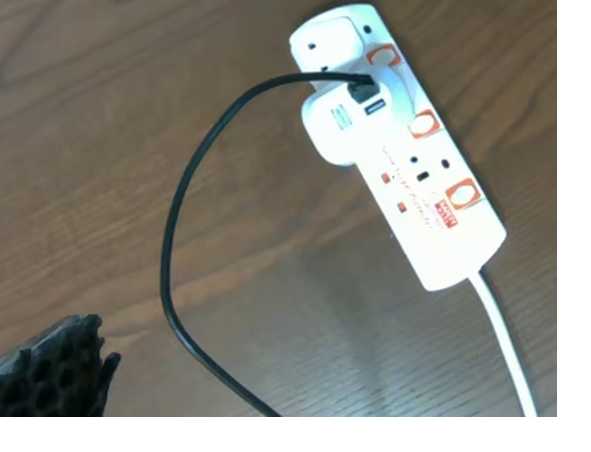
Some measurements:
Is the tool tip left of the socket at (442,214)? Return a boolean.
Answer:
True
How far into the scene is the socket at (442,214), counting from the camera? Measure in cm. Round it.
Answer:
Depth: 35 centimeters.
